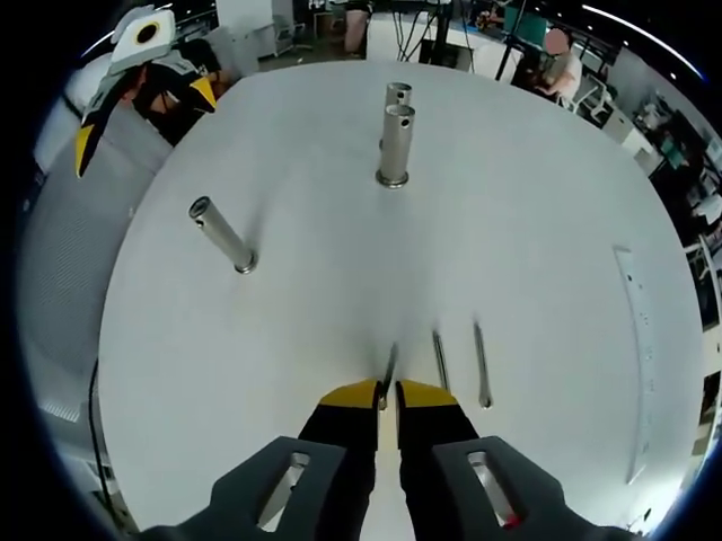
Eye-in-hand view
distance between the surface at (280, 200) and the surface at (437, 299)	0.14 m.
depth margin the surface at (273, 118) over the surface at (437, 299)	0.09 m.
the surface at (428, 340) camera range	0.13 m.
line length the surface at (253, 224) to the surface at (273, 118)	0.17 m.
